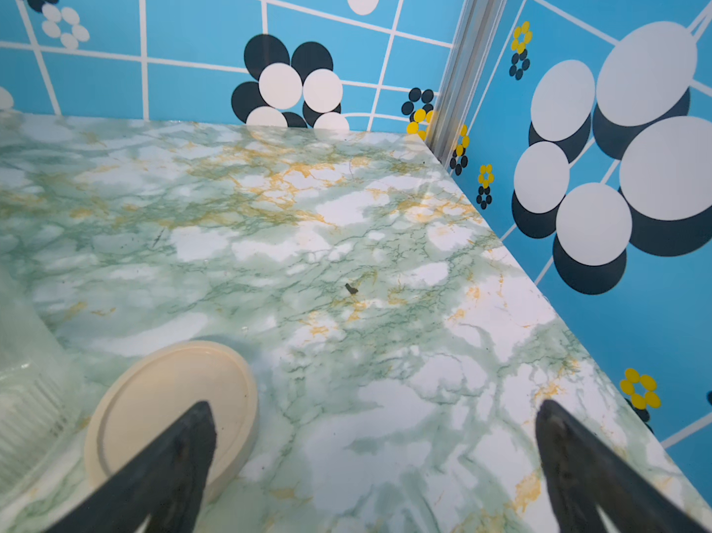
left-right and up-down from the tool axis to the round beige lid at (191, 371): Left 4.1 inches, down 2.7 inches
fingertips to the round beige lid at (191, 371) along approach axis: 3.0 inches
